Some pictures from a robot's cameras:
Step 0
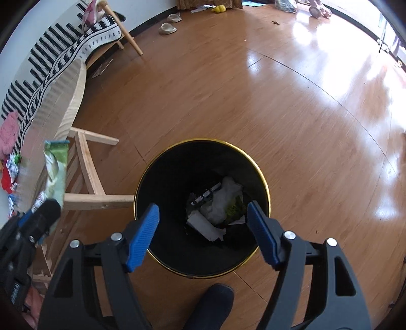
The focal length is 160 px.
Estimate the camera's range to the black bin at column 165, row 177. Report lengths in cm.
34.1
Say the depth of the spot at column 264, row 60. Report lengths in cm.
62.3
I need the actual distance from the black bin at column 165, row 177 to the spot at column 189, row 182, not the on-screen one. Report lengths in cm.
11.5
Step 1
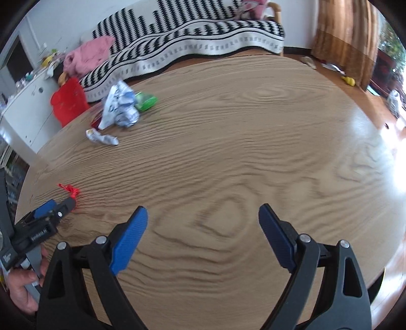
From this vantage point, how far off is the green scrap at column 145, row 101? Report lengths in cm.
23.1
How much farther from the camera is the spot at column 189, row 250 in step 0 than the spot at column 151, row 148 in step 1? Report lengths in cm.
11.7
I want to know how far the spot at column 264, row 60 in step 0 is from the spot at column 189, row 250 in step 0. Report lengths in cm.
87.1
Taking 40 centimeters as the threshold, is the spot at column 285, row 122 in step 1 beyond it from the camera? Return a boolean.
False
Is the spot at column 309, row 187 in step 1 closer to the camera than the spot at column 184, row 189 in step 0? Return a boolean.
True
